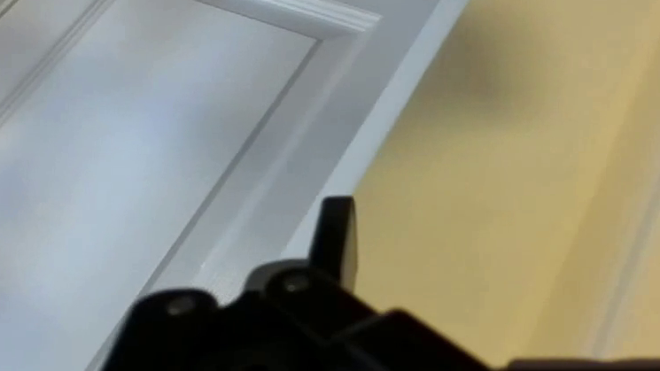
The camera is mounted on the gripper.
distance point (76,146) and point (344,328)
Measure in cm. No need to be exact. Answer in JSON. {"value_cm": 56}
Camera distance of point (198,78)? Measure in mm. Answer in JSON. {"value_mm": 621}
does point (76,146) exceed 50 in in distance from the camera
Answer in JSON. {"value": false}
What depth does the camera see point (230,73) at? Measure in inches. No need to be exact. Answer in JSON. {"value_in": 24}
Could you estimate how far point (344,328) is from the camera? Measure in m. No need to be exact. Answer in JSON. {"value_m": 0.10}
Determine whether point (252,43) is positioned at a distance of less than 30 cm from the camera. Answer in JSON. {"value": false}
